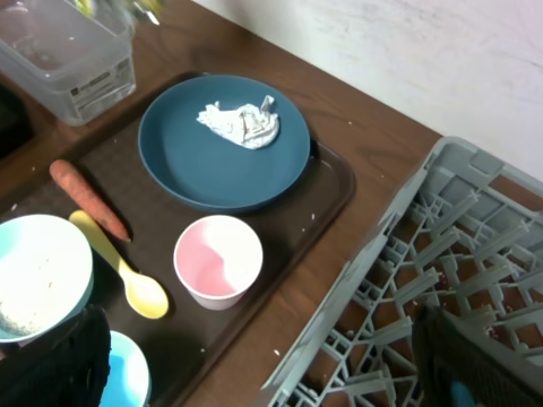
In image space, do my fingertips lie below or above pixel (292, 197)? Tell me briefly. In the picture, the fingertips are below pixel (292, 197).
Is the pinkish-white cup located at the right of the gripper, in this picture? no
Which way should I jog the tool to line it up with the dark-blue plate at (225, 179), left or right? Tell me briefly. Looks like left.
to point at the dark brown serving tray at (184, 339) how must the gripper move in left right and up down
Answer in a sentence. Move the gripper 2.7 inches to the left and 7.9 inches down.
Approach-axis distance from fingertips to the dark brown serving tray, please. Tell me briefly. That'd be 7.8 inches.
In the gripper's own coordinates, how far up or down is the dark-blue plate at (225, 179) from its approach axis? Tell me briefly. It's 3.6 inches down.
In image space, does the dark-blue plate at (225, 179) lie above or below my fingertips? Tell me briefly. In the picture, the dark-blue plate at (225, 179) is above the fingertips.
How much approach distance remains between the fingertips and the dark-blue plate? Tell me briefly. 13.9 inches in the pointing direction.
